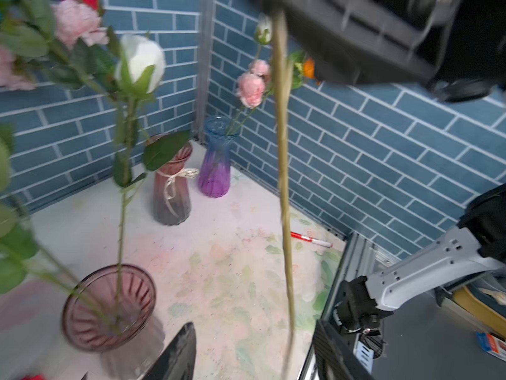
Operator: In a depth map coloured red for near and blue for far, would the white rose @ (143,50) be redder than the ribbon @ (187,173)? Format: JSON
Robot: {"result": "yes"}
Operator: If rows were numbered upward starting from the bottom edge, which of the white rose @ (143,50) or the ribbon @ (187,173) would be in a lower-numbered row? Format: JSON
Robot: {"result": "the ribbon"}
